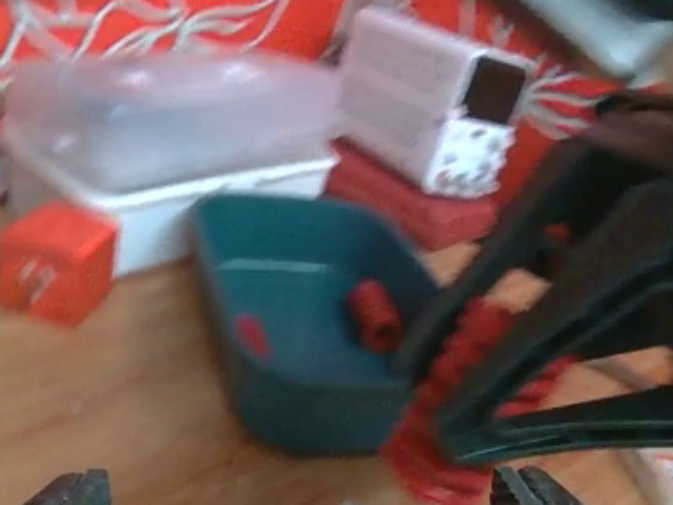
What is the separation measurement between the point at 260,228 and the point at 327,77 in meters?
0.151

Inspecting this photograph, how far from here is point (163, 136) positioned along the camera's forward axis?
53.7 centimetres

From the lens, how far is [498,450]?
0.179m

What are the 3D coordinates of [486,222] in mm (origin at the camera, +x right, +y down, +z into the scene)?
(156, -31, 790)

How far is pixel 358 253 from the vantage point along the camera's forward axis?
0.621m

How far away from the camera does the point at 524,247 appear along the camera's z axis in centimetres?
20.3

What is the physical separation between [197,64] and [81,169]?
0.166m

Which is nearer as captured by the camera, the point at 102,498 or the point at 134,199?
the point at 102,498

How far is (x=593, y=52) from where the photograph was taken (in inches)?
6.25

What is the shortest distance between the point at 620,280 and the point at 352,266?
1.540 feet

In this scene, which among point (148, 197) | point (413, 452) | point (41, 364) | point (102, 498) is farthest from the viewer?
point (148, 197)

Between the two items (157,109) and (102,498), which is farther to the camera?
(157,109)

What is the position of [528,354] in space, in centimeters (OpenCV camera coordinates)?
(4.2, 2.3, 16.8)

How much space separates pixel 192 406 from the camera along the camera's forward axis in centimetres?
45.1

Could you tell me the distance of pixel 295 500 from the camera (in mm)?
404

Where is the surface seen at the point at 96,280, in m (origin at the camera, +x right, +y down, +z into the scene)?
(-0.164, 0.019, 0.501)

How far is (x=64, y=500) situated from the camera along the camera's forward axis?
0.079m

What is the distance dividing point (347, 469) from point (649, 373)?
0.303 metres

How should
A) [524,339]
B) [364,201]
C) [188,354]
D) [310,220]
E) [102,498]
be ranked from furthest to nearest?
[364,201] → [310,220] → [188,354] → [524,339] → [102,498]

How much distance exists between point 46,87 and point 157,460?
0.287 metres

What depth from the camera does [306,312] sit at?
0.574 m

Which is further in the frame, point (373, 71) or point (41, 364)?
point (373, 71)

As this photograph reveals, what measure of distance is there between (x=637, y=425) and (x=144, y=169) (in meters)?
0.425
